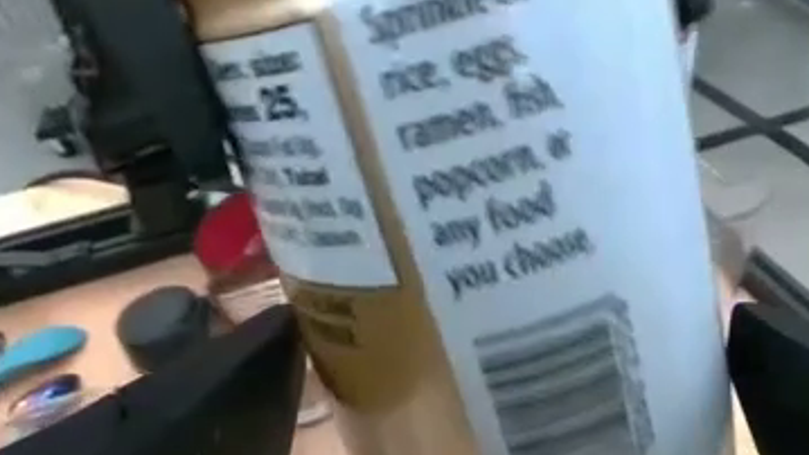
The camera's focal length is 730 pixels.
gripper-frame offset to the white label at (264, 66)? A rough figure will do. 3 centimeters left, then 4 centimeters up, then 3 centimeters back
